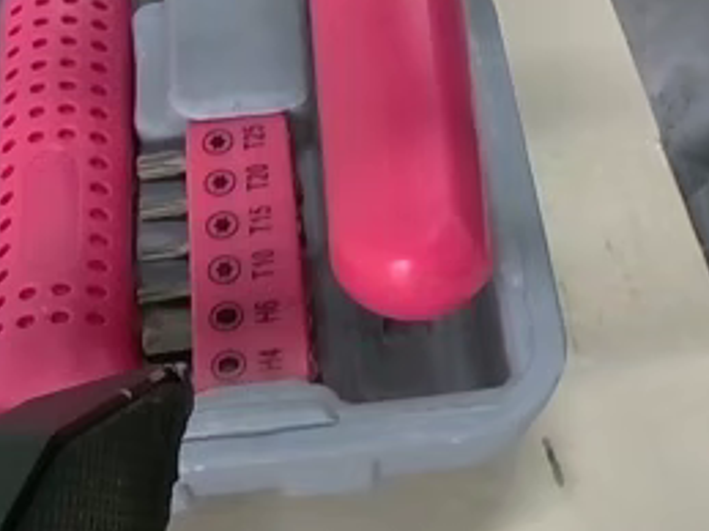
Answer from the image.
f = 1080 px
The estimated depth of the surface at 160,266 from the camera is 17 cm.
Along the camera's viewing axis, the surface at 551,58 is 20 cm out.
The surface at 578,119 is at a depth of 19 cm.
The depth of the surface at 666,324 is 17 cm.
